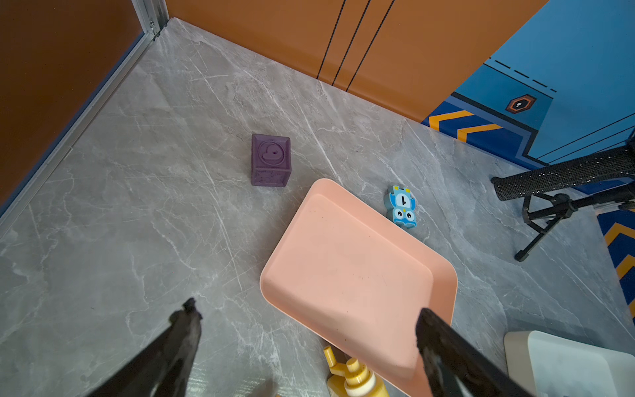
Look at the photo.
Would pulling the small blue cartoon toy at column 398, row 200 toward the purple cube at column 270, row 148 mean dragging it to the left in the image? yes
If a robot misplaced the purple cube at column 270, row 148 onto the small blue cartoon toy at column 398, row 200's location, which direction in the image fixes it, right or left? left
